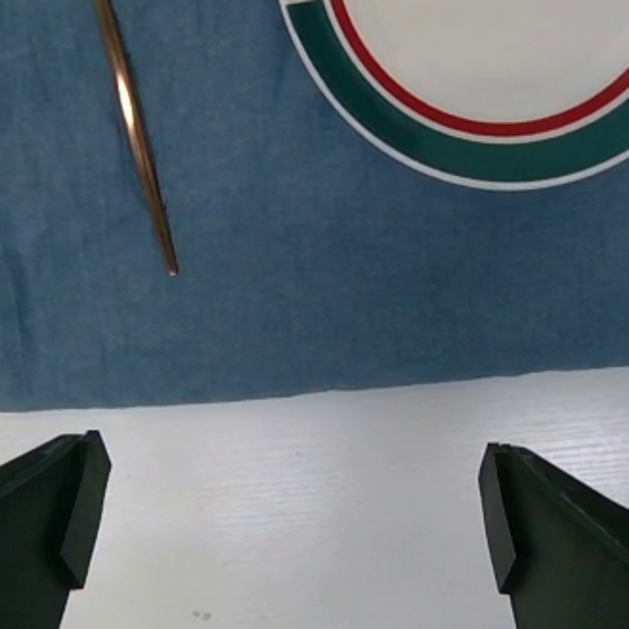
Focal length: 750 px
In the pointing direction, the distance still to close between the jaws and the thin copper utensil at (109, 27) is 22 centimetres.
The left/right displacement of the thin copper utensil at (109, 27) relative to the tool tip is 8 centimetres left.
